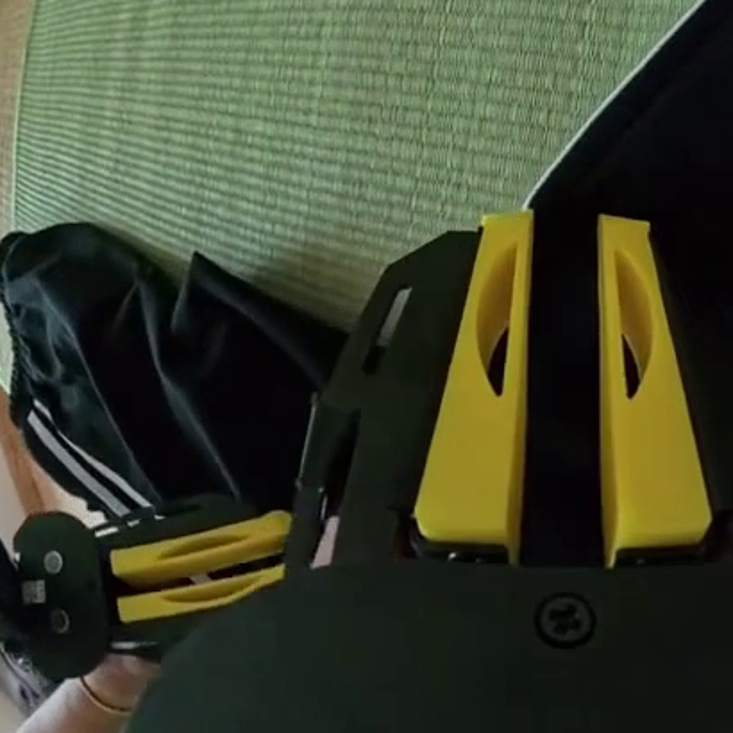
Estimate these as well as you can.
[request] Tell me how far into the scene point [179, 437] sits, measured from the camera. No need to be exact.
[reply] Approx. 30 cm
[request] How much further from the camera does point [129, 245] appear to be than point [210, 136]? No need to be exact.
[reply] Approx. 8 cm
[request] What's the range from the camera to point [303, 117]? No need to be exact.
[reply] Approx. 20 cm
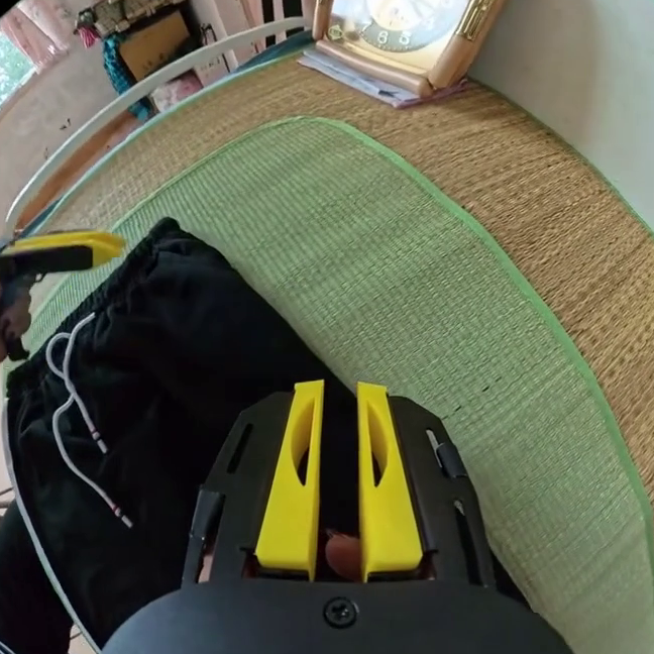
[request] Tell me how far into the scene point [145, 515] sits, measured from the camera. No need to be exact.
[reply] Approx. 15 cm
[request] What's the range from the camera to point [411, 345]? No need to be exact.
[reply] Approx. 19 cm
